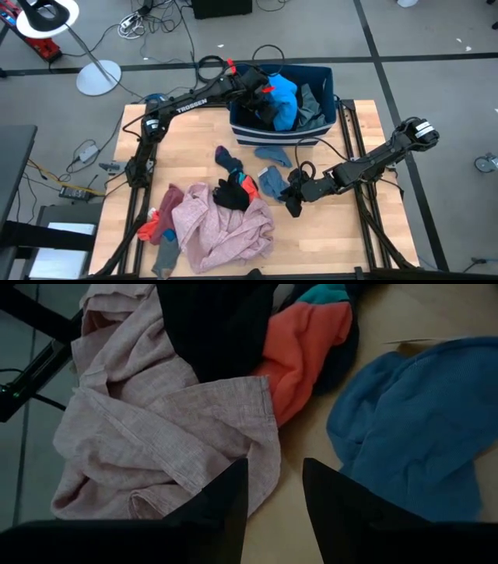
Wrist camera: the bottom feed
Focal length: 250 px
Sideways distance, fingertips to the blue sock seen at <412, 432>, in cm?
Right: 8.7 centimeters
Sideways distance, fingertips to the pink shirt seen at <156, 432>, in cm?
Left: 9.3 centimeters
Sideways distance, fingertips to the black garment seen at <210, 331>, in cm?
Left: 4.7 centimeters
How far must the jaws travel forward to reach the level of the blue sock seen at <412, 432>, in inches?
1.8 inches
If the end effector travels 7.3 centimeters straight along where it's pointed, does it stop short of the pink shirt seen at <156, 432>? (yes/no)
Yes
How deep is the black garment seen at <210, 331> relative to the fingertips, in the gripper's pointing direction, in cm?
13.6 centimeters
